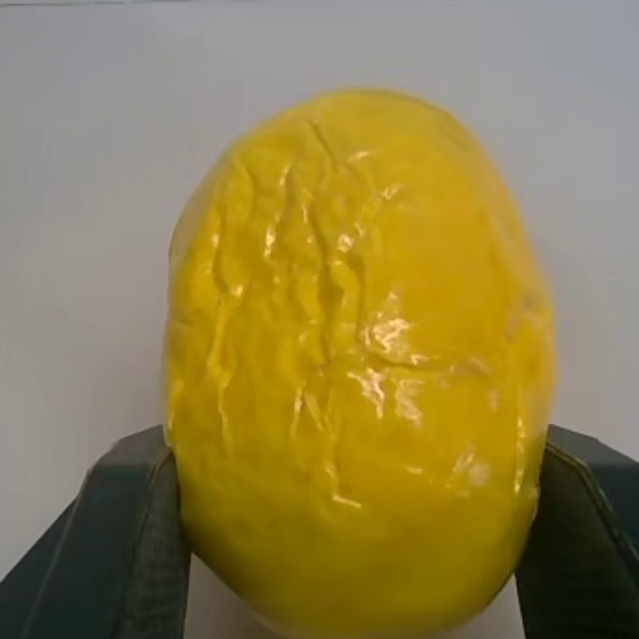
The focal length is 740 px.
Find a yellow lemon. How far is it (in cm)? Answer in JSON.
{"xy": [362, 321], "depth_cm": 7.6}
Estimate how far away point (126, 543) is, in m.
0.066
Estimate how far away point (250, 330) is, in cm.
7.9
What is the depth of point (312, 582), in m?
0.076
